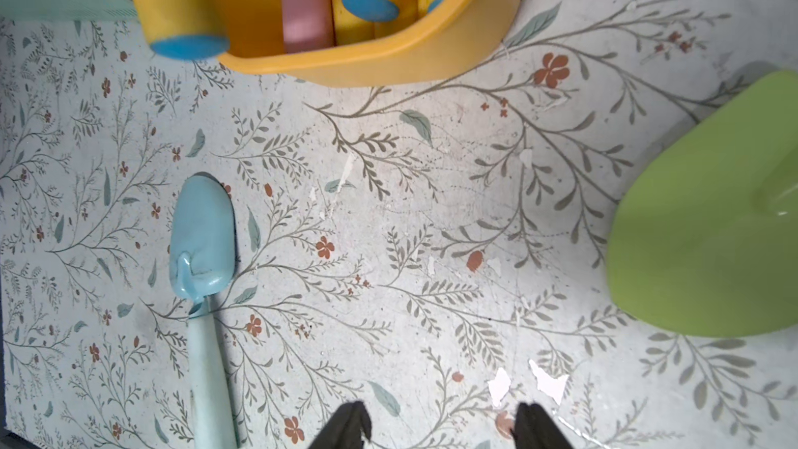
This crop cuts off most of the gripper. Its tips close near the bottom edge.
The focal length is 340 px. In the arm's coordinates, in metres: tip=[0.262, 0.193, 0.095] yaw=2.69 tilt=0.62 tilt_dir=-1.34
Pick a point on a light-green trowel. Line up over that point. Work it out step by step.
Light-green trowel: pixel (771, 216)
Going straight down, the gripper lands at: (516, 333)
Gap right in the image ≈ 0.098 m
Gap up in the image ≈ 0.055 m
Image right, in the arm's axes = (cos(yaw), sin(yaw)) = (cos(2.69), sin(2.69)) = (-0.900, 0.436)
Image up, in the arm's axes = (-sin(yaw), cos(yaw)) = (-0.436, -0.900)
Move = gap right × image right + gap up × image up = 0.098 × (-0.900, 0.436) + 0.055 × (-0.436, -0.900) = (-0.112, -0.007) m
Goal = tip + move = (0.262, 0.193) + (-0.112, -0.007) = (0.150, 0.186) m
Distance to move = √((-0.112)² + (-0.007)²) = 0.112 m
Lined up already (within 0.02 m)? 0.112 ≥ 0.02, so no
